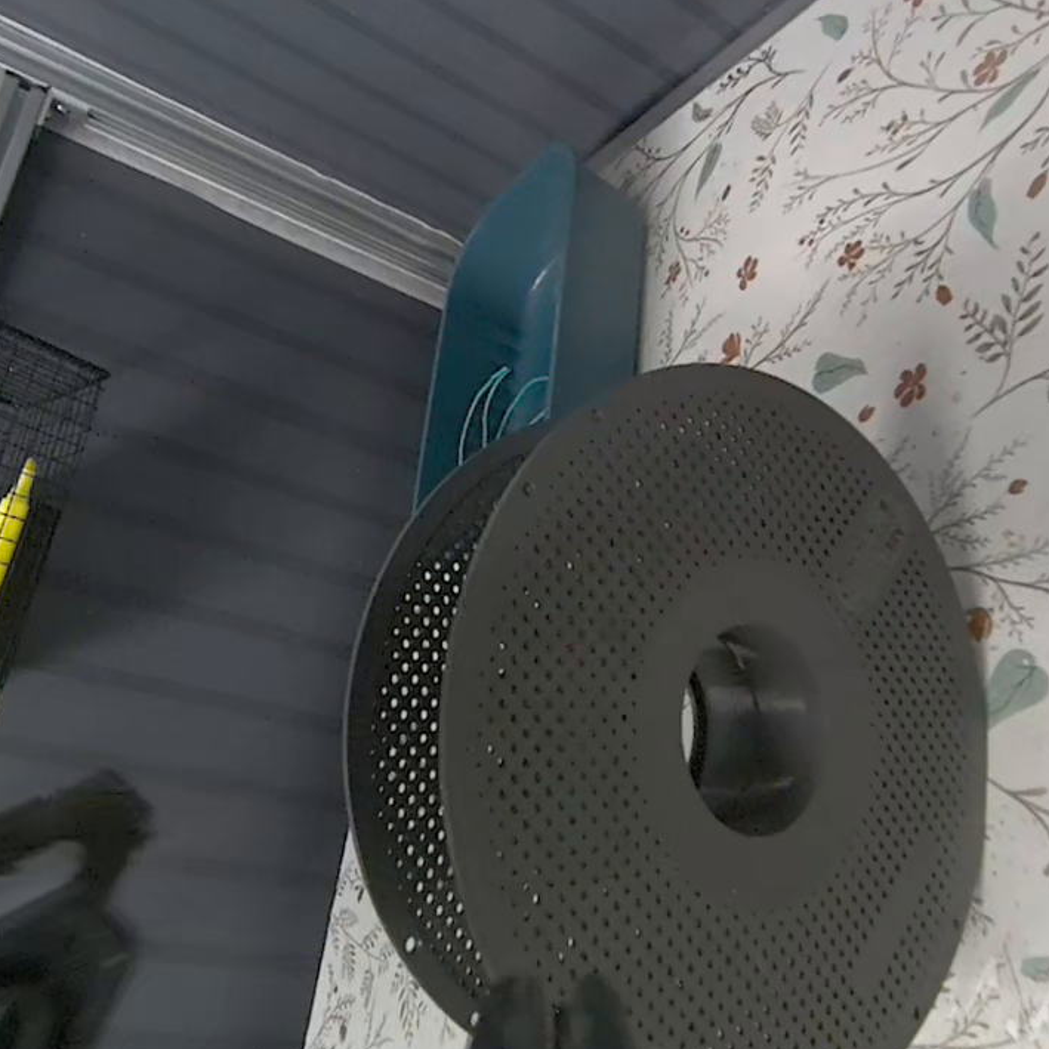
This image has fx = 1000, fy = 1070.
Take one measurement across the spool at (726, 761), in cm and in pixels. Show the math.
Real size: about 20.4 cm
Opposite edges: (388, 570), (973, 901)
Size in the image = sqrt((973 - 388)^2 + (901 - 570)^2) = 672 px
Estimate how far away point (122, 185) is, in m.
0.807
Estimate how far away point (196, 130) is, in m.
0.820
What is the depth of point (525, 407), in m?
0.685
